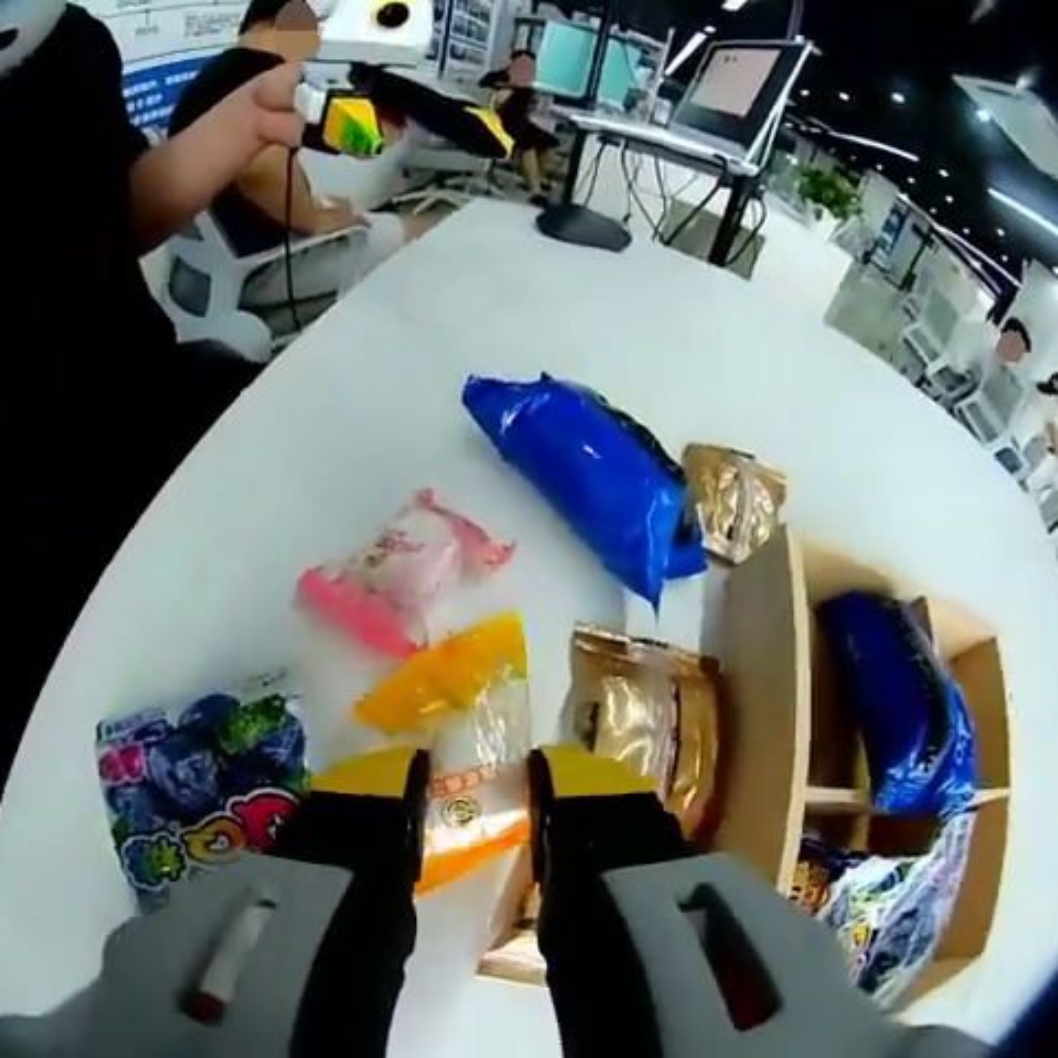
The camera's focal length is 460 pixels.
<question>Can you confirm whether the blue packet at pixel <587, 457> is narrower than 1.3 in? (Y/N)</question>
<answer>N</answer>
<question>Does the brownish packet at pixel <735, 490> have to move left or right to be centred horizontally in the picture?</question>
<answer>left</answer>
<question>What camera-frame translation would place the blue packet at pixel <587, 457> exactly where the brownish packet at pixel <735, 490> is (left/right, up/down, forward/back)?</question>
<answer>right by 3.5 in; down by 0.2 in; forward by 1.8 in</answer>
